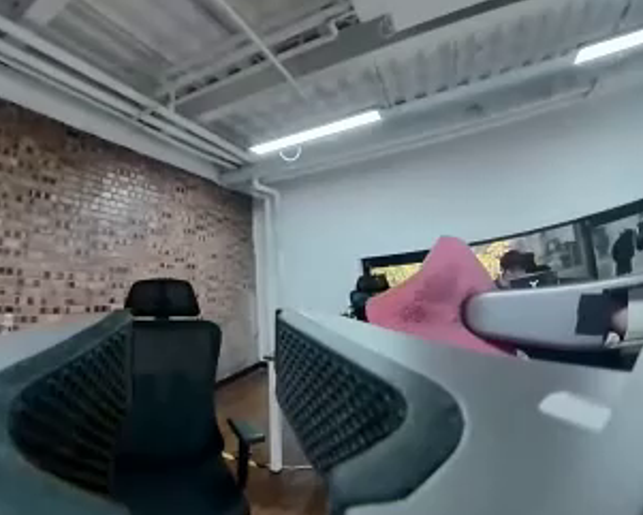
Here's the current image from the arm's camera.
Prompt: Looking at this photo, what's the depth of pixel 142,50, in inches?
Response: About 69.3 in

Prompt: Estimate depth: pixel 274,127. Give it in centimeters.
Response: About 351.4 cm

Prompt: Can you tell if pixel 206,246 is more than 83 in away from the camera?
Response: Yes

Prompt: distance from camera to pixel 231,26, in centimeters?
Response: About 178.5 cm

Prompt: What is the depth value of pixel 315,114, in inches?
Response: About 132.9 in

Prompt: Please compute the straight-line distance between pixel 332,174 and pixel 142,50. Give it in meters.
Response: About 2.694 m

